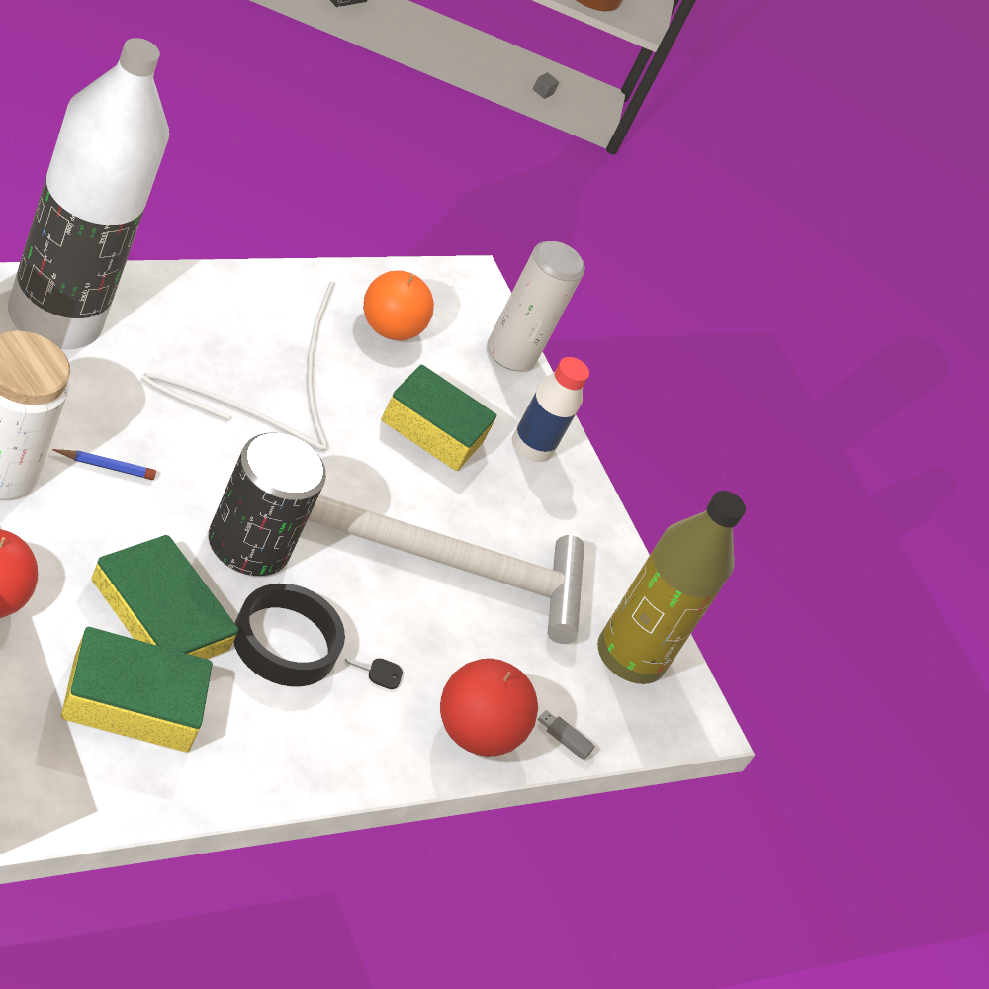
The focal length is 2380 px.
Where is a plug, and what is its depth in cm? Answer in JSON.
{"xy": [567, 735], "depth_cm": 203.8}
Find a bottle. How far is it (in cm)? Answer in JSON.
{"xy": [551, 410], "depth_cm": 222.2}
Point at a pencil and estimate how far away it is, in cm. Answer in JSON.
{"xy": [109, 463], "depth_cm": 205.9}
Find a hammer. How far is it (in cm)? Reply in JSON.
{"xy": [473, 559], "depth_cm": 212.1}
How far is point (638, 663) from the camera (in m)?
2.103
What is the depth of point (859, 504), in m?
3.846
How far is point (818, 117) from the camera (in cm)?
457.4
